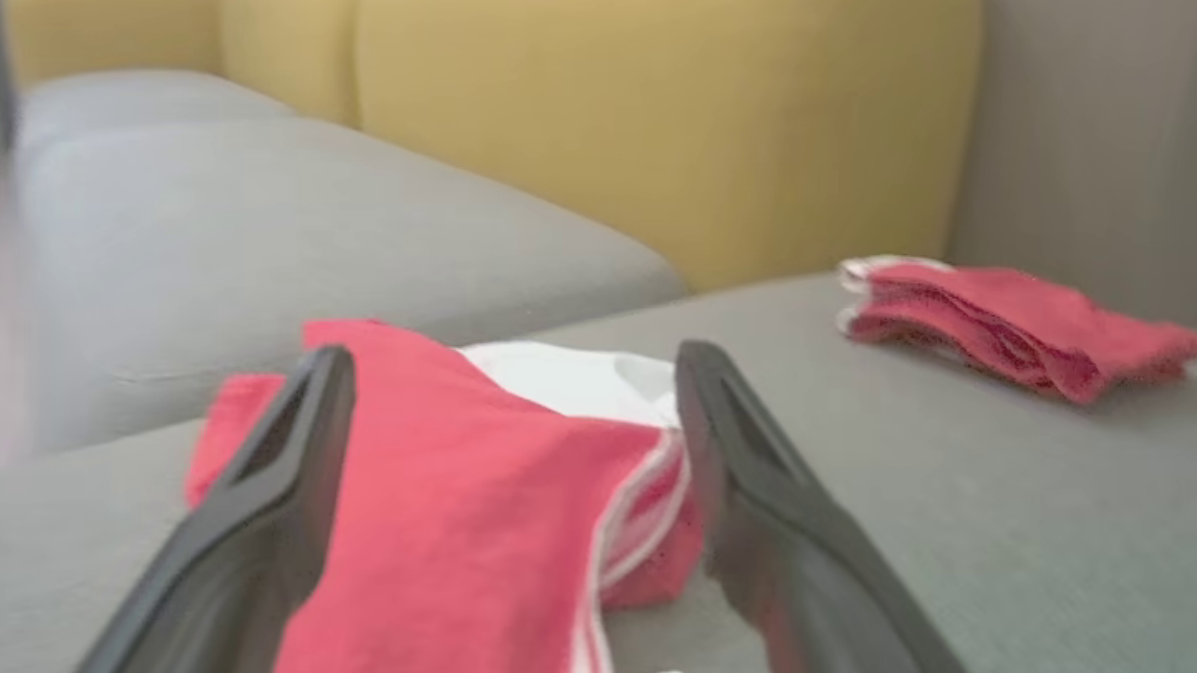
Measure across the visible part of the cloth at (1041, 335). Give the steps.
True size: about 20.0 cm
Edges: (841, 277), (1182, 376)
Size in the image = sqrt((1182 - 841)^2 + (376 - 277)^2) = 355 px
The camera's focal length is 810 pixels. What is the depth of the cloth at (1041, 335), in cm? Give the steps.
Distance from the camera = focal length * true size / size in the image = 810 * 20.0 / 355 = 45.6 cm
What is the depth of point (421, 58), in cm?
135.6
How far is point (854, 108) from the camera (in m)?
0.755
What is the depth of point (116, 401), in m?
0.561
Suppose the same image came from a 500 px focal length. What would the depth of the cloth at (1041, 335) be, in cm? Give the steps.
Distance from the camera = focal length * true size / size in the image = 500 * 20.0 / 355 = 28.2 cm
